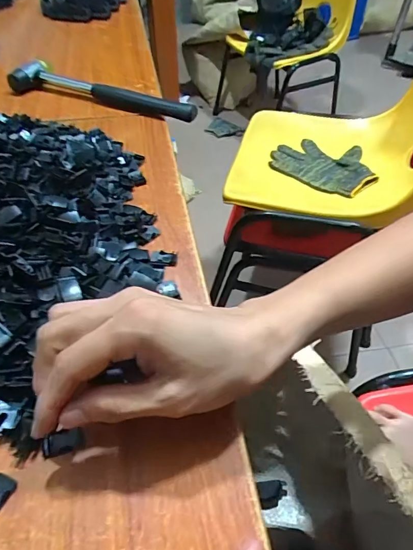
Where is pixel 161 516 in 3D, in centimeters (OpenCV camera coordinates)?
(-2.2, 11.9, 19.2)

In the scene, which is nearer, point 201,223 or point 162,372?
point 162,372

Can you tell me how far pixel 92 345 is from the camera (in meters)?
0.176

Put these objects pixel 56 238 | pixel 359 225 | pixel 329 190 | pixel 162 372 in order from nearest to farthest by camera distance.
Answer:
pixel 162 372 → pixel 56 238 → pixel 359 225 → pixel 329 190

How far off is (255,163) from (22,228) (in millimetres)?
553

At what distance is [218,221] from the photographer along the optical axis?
54.03 inches

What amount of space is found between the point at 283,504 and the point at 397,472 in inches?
8.47

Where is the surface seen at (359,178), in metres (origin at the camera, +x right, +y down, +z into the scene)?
(0.280, -0.177, 0.731)

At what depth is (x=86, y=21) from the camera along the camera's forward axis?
0.693 m

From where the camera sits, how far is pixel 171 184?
377 mm

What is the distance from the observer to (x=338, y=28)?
153.9cm

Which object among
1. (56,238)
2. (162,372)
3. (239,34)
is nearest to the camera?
(162,372)

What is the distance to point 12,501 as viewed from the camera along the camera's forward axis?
0.196 m

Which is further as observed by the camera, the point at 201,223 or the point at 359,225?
the point at 201,223

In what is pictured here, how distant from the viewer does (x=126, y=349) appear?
0.176 m

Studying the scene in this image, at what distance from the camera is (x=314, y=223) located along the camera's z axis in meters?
0.654

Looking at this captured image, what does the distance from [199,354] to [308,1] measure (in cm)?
186.3

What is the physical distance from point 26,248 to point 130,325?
154mm

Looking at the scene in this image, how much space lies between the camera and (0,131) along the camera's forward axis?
0.374 metres

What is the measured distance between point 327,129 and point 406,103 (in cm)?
15.0

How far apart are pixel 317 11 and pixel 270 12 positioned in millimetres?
185

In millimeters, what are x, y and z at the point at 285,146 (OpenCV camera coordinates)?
(157, -256, 803)

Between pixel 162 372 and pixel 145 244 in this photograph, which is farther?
pixel 145 244
